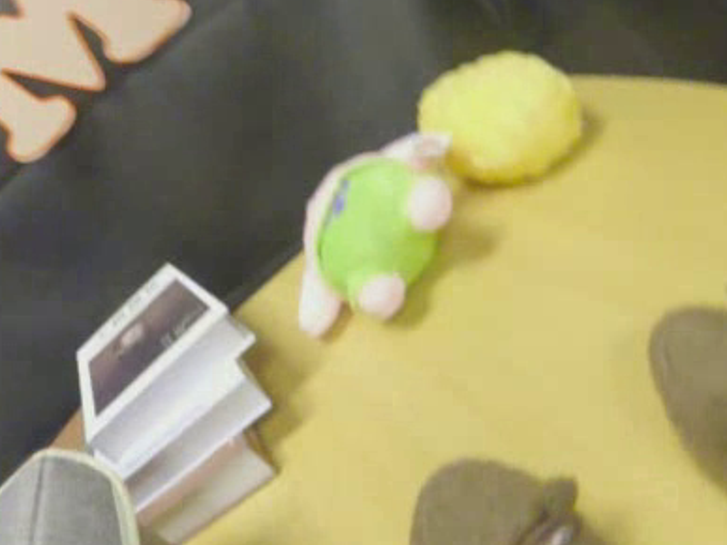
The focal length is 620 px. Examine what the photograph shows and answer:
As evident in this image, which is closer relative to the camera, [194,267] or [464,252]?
[464,252]

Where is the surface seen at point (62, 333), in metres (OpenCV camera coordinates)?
(-0.459, 0.099, 0.865)

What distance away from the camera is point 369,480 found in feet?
1.362

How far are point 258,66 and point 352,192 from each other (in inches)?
16.88

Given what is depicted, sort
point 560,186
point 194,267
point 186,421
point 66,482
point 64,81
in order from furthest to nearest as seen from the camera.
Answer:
1. point 194,267
2. point 64,81
3. point 560,186
4. point 186,421
5. point 66,482

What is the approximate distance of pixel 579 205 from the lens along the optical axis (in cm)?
53.9

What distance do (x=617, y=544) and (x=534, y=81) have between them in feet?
1.561

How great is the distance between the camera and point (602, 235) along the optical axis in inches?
19.51

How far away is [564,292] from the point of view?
0.469 metres

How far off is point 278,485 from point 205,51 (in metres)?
0.693

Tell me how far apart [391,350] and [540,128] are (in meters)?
0.282

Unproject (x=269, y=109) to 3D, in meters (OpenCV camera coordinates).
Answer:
(-0.115, -0.275, 0.882)

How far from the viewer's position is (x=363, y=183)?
54.4 centimetres

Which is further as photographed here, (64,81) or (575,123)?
(64,81)

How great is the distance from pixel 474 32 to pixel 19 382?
0.997 meters

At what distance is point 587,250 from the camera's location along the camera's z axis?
49.3 centimetres

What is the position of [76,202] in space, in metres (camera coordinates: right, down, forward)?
(-0.401, -0.132, 0.828)

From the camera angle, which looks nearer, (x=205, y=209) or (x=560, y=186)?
(x=560, y=186)

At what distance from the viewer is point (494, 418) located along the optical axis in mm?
406

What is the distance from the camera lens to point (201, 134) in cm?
86.2

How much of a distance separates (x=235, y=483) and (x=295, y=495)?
5.3 centimetres

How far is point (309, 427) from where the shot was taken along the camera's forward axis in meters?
0.499

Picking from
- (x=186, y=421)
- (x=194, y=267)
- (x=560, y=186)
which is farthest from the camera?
(x=194, y=267)
